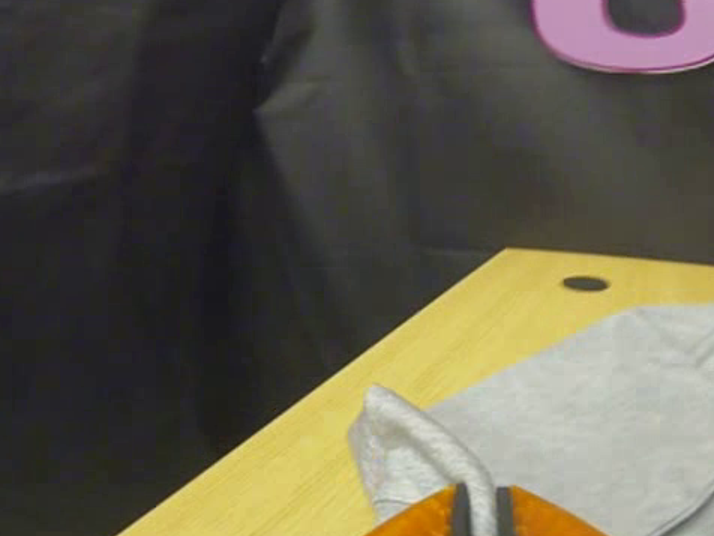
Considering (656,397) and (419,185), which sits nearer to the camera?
(656,397)

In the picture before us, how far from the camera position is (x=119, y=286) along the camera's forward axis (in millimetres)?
506

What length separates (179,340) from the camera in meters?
0.575

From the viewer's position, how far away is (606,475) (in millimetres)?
195

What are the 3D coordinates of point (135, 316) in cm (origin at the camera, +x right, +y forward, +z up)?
(-26.7, 52.6, -5.5)

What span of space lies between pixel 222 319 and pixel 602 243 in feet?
1.781

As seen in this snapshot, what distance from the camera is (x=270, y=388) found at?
0.734m

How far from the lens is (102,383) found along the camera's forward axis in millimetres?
488

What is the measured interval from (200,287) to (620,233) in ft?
1.848

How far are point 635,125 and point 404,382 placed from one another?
1.540 ft

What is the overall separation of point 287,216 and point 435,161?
0.246 m

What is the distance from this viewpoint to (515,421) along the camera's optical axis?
265mm

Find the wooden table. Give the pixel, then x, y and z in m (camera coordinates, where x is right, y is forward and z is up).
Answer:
(281, 500), at (-0.051, 0.240, -0.144)

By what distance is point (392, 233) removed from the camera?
0.728 meters

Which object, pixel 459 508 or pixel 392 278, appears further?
pixel 392 278

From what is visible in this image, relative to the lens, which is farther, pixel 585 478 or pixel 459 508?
pixel 585 478

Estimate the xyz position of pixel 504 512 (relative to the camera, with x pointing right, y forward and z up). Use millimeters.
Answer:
(36, 108, -74)

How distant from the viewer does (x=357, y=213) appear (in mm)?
728
